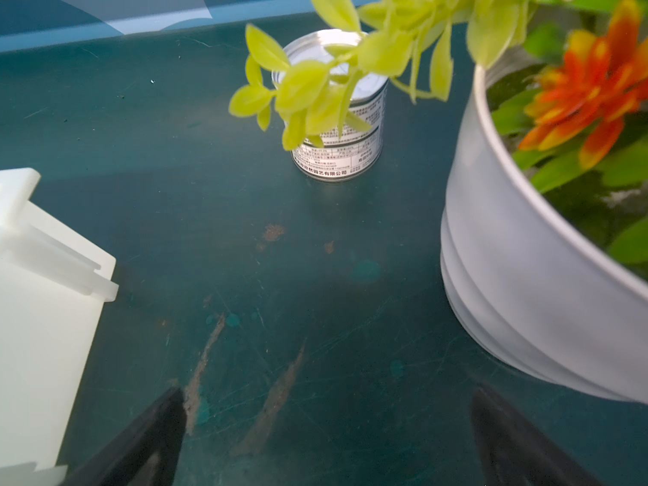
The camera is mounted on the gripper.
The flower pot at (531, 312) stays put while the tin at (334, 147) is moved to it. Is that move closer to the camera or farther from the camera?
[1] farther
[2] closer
[2] closer
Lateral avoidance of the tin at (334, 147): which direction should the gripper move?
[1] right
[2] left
[2] left
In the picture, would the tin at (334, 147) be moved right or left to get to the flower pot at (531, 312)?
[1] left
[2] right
[2] right
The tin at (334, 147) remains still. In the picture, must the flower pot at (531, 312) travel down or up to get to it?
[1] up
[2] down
[1] up
